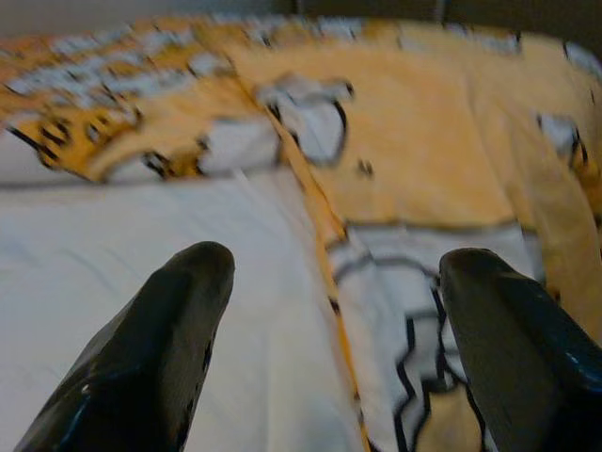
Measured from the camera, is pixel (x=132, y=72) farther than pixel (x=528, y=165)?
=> Yep
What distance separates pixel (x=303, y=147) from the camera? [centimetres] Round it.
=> 35
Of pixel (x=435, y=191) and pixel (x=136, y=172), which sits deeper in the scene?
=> pixel (x=136, y=172)
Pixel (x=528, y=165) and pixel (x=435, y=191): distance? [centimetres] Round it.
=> 11
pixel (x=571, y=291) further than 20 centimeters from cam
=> Yep
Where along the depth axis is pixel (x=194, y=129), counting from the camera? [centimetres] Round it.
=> 42
